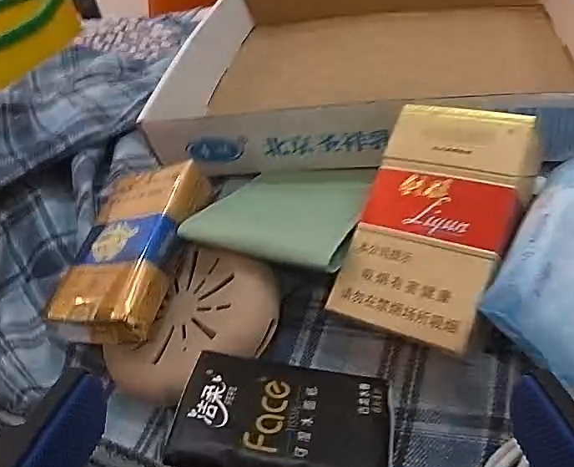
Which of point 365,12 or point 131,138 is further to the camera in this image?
point 365,12

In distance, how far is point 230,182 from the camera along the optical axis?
0.892 ft

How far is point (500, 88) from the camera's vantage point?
0.26 meters

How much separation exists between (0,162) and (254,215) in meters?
0.18

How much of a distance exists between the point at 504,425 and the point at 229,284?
115mm

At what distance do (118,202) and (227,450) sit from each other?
0.465 feet

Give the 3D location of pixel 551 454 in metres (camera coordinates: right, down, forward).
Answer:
(0.051, 0.044, 0.084)

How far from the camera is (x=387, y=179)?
0.19 meters

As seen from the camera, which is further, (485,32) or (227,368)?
(485,32)

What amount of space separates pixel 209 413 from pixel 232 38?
0.941 ft

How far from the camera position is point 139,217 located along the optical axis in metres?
0.22

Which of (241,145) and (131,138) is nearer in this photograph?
(241,145)

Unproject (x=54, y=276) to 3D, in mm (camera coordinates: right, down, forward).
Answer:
(-123, 23, 251)

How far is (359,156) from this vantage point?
0.24 metres

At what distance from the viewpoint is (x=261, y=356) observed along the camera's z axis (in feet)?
0.65

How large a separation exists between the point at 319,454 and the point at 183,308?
0.09 metres

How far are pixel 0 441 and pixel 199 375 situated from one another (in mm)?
78

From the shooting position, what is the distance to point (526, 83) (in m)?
0.26

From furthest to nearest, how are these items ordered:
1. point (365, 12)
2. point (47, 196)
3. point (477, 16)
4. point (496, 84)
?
point (365, 12)
point (477, 16)
point (47, 196)
point (496, 84)

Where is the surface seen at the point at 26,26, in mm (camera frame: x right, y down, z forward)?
(-226, -176, 375)

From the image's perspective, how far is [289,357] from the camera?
19.6cm

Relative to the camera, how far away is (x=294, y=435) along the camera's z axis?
137 millimetres

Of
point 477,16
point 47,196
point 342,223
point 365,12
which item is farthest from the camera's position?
point 365,12
